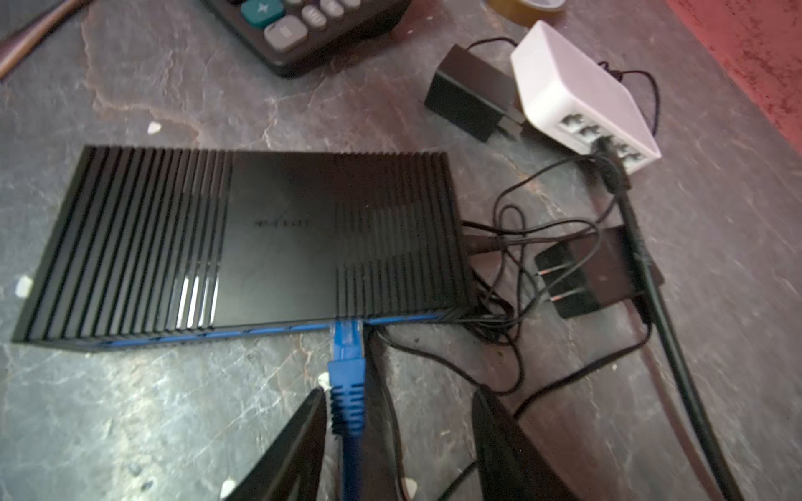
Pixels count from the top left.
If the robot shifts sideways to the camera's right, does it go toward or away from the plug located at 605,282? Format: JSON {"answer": "toward"}
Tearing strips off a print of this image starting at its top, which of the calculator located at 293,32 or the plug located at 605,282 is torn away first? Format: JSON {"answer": "the calculator"}
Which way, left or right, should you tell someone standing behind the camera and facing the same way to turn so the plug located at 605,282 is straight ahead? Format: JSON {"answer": "right"}
